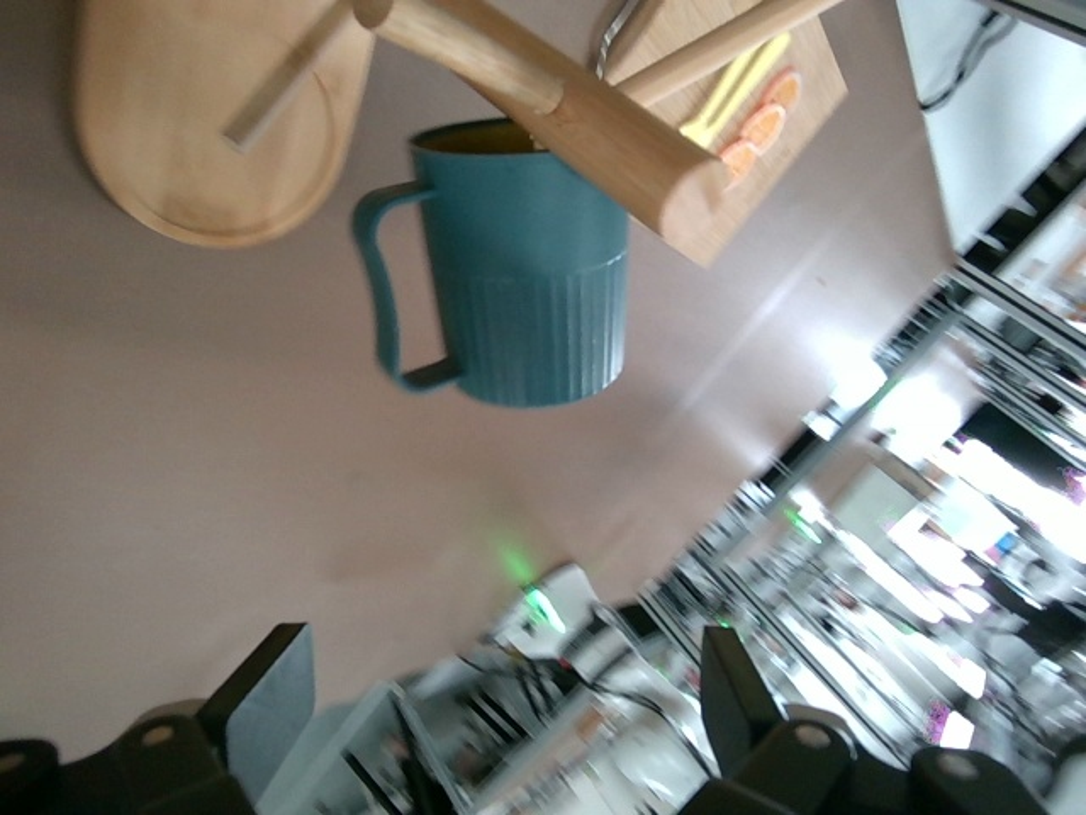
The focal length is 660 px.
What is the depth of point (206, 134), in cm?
35.5
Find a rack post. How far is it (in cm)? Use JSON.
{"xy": [552, 116], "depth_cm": 18.5}
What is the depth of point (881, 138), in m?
0.881
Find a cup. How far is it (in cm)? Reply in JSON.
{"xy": [523, 289], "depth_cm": 22.7}
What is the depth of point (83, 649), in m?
0.593
